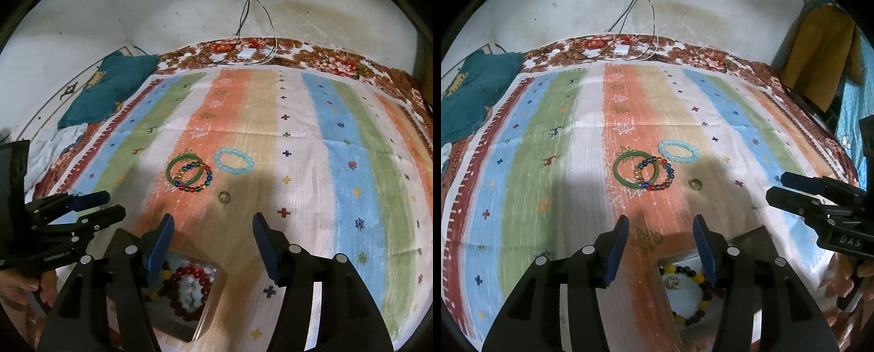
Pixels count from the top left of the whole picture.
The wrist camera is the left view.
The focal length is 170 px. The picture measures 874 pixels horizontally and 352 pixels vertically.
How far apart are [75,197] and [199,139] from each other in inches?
10.51

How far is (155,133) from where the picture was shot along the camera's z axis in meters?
0.396

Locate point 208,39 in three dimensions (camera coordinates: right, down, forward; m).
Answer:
(-0.047, -0.844, 0.760)

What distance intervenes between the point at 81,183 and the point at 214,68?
655 millimetres

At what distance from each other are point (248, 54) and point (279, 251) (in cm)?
86.3

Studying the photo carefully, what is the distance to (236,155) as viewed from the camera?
305 millimetres

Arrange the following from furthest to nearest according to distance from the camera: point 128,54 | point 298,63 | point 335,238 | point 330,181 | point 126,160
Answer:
point 128,54 > point 298,63 > point 126,160 > point 330,181 > point 335,238

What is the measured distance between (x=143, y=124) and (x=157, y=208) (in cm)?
29.5

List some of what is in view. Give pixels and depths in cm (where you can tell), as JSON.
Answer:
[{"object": "striped mat", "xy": [338, 162], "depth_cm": 24.7}, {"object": "metal box", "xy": [214, 292], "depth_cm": 13.1}, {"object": "teal cushion", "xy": [108, 87], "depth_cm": 56.8}, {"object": "multicoloured bead bracelet", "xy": [202, 177]}, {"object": "dark red bead bracelet", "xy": [190, 290]}, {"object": "green bangle", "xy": [173, 166]}]

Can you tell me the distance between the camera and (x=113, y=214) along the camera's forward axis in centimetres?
13.9

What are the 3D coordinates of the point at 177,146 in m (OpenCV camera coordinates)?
(-0.081, -0.067, 0.350)

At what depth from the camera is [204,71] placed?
0.610 metres

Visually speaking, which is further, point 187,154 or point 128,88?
point 128,88

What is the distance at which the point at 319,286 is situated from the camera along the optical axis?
0.482 feet

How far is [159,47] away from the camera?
2.775ft

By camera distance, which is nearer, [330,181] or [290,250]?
[290,250]

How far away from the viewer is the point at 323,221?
0.649 ft

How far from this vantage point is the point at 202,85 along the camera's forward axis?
51.6 centimetres
